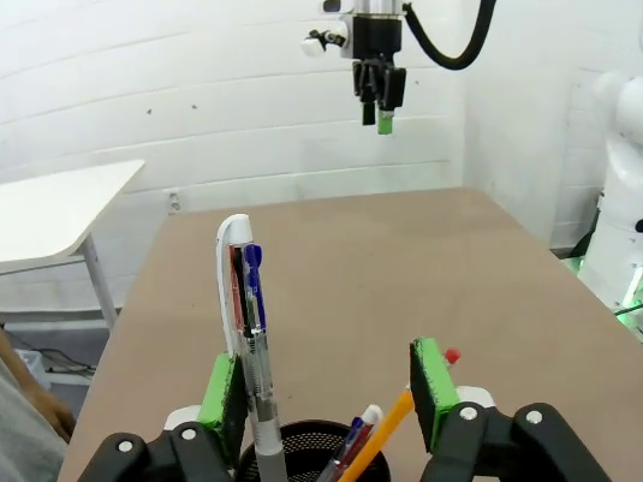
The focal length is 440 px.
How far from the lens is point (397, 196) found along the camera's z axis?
30.92 inches

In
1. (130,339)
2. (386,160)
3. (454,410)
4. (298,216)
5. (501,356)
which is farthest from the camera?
(386,160)

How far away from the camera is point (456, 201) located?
757 mm

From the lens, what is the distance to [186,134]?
5.243 ft

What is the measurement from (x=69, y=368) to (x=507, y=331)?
190.5 cm

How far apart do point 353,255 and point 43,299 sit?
1904 millimetres

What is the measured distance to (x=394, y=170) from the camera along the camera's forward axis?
174.0 cm

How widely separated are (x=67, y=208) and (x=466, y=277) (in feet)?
2.693

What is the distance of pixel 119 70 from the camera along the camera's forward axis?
1.445 meters

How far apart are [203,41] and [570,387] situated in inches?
60.92

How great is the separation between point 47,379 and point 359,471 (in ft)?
6.332

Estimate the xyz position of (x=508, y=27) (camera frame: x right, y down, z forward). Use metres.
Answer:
(0.756, -0.854, 1.490)

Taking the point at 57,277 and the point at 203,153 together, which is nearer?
the point at 203,153

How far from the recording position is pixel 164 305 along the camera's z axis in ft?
1.679

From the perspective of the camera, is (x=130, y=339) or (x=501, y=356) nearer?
(x=501, y=356)

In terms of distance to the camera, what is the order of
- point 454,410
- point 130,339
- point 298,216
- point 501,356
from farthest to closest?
point 298,216 > point 130,339 > point 501,356 > point 454,410

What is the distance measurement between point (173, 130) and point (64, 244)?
3.271ft

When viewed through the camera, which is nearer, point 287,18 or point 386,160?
point 287,18

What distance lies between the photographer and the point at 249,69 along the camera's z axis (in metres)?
1.513

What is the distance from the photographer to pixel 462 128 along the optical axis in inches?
65.94

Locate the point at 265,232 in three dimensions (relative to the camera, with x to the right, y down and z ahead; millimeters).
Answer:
(-88, -13, 678)

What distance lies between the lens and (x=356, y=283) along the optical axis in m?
0.540

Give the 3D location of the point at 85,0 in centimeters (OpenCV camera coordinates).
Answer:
(-87.8, -91.1, 129.5)
